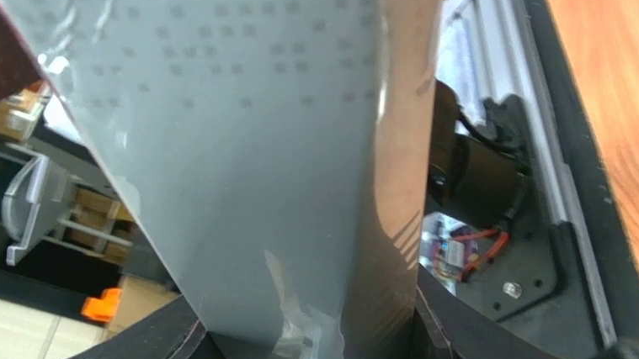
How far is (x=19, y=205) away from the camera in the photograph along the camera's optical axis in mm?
598

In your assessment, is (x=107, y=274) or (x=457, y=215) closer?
(x=457, y=215)

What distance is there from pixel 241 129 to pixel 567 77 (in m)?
0.442

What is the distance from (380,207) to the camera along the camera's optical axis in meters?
0.072

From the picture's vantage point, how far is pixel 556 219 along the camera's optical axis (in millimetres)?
382

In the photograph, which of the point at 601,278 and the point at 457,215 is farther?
the point at 457,215

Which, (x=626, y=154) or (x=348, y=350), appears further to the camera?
(x=626, y=154)

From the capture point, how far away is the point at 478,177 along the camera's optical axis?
399 millimetres

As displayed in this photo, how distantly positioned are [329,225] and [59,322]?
13.449 ft

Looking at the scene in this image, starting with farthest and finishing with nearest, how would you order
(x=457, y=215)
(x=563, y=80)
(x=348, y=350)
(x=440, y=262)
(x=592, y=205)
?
(x=440, y=262) > (x=563, y=80) > (x=457, y=215) > (x=592, y=205) > (x=348, y=350)

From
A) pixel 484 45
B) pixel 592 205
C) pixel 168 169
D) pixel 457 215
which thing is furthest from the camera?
pixel 484 45

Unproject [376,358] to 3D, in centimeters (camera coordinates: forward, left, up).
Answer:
(10.4, -1.1, -3.5)

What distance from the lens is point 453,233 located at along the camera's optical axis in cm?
47.8

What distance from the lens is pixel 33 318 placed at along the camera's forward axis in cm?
358.5

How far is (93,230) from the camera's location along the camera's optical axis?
178.16 inches

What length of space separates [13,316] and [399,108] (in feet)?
13.565

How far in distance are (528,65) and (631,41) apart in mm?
110

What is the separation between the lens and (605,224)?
0.356m

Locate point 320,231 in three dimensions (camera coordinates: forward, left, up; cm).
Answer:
(7.4, 0.0, -0.7)

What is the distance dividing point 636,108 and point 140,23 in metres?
0.388

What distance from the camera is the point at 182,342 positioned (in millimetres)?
83

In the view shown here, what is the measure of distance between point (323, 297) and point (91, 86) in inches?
1.85

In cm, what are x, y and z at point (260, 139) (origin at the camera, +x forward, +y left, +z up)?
(6.3, 0.7, 0.4)
